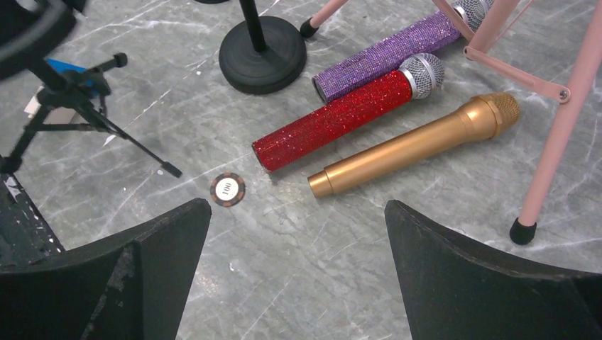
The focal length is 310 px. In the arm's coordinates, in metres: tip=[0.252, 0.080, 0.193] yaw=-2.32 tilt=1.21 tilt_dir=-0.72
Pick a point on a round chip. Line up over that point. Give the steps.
Round chip: at (228, 188)
Spot straight below the gripper: (316, 245)
Error right in the picture ≈ -0.100 m
Error up in the picture ≈ 0.063 m
Picture right, in the arm's axes = (cos(yaw), sin(yaw)) = (cos(-2.32), sin(-2.32)) = (-0.681, -0.732)
Picture up, in the arm's axes = (-sin(yaw), cos(yaw)) = (0.732, -0.681)
Move = error right × picture right + error up × picture up = -0.100 × (-0.681, -0.732) + 0.063 × (0.732, -0.681) = (0.114, 0.030) m
Target = tip + move = (0.252, 0.080) + (0.114, 0.030) = (0.366, 0.110) m
Distance to move = √(0.114² + 0.030²) = 0.118 m
Lined up before moving (within 0.02 m)? 0.118 ≥ 0.02, so no
